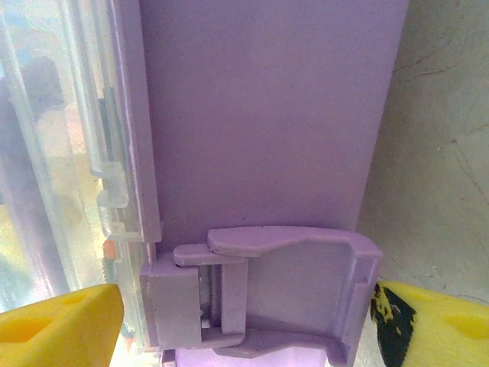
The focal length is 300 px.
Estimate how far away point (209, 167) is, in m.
0.080
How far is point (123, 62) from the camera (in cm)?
6.2
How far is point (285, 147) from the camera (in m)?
0.081
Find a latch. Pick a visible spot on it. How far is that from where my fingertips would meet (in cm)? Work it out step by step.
Where the fingertips would meet: at (245, 297), depth: about 9.3 cm
Latch: at (257, 290), depth: about 8.7 cm
Ahead = object depth - fingertip depth = 8.7 - 9.3 = -0.6 cm
Right of the fingertips: about 0.3 cm
Down from the fingertips: about -0.4 cm
Total distance = sqrt(ahead^2 + right^2 + down^2) = sqrt((-0.6)^2 + 0.3^2 + (-0.4)^2) = 0.8 cm
